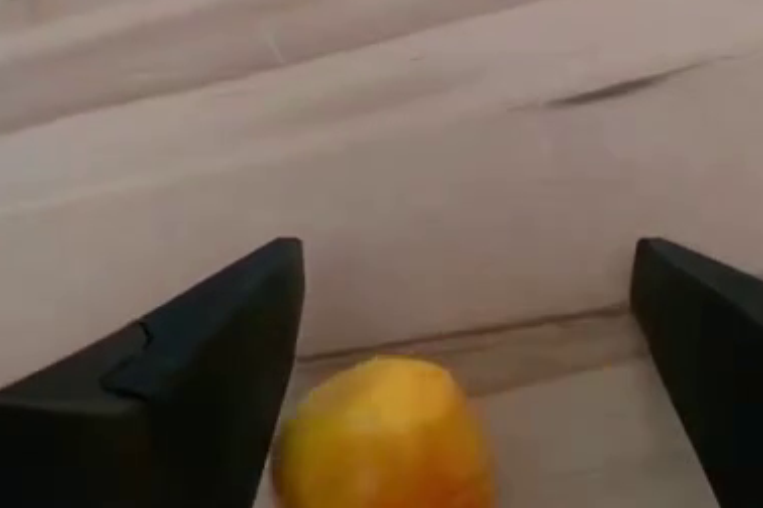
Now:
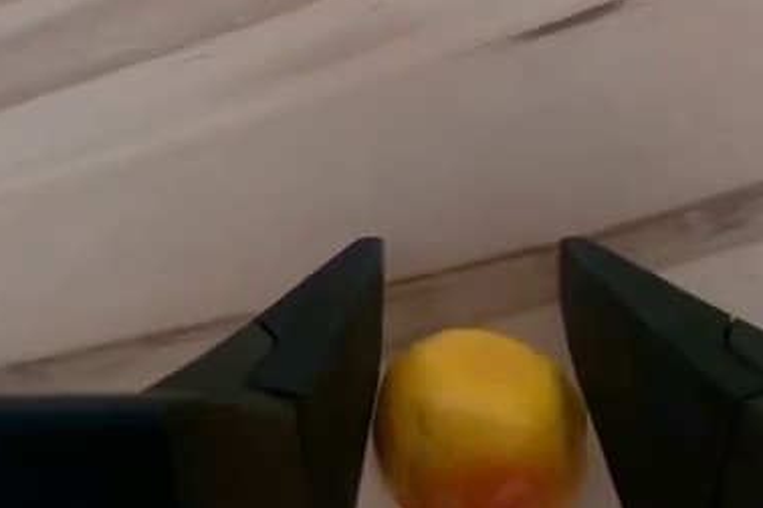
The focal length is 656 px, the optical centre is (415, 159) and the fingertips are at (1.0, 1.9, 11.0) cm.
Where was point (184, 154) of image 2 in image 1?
[203, 188]
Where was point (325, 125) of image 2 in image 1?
[349, 173]
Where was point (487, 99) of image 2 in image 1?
[515, 162]
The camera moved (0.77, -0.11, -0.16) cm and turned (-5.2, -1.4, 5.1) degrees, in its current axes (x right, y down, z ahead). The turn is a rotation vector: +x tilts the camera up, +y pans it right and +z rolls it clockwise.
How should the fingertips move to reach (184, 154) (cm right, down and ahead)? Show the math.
Match in image 1: (203, 188)
Lens distortion: small
Corrected for the turn = (203, 188) rotated by (5.2, 1.4, -5.1) degrees = (222, 146)
Shift in x = 222 - 184 = 38 px
Pixels from centre = 222 - 415 = -193 px
Depth = (focal length * move right - pixels from centre * move ahead) / shift = (656 * 0.77 - (-193) * (-0.16)) / 38 = (505.12 - 30.88) / 38 = 474.24 / 38 = 12.5 cm
Right of the camera = (x - centre x) * depth / focal length = (184 - 415) * 12.5 / 656 = -4.4 cm
Down from the camera = (y - centre y) * depth / focal length = (154 - 159) * 12.5 / 656 = -0.1 cm
Offset = (right, down, depth) - fingertips = (-4.4, -0.1, 12.5) - (1.0, 1.9, 11.0) = (-5.4, -2.0, 1.5) cm
Between the fingers? no
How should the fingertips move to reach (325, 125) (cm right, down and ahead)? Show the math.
Match in image 1: (349, 173)
Lens distortion: small
Corrected for the turn = (349, 173) rotated by (5.2, 1.4, -5.1) degrees = (364, 119)
Shift in x = 364 - 325 = 39 px
Pixels from centre = 364 - 415 = -51 px
Depth = (focal length * move right - pixels from centre * move ahead) / shift = (656 * 0.77 - (-51) * (-0.16)) / 39 = (505.12 - 8.16) / 39 = 496.96 / 39 = 12.7 cm
Right of the camera = (x - centre x) * depth / focal length = (325 - 415) * 12.7 / 656 = -1.7 cm
Down from the camera = (y - centre y) * depth / focal length = (125 - 159) * 12.7 / 656 = -0.7 cm
Offset = (right, down, depth) - fingertips = (-1.7, -0.7, 12.7) - (1.0, 1.9, 11.0) = (-2.7, -2.6, 1.7) cm
Between the fingers? no
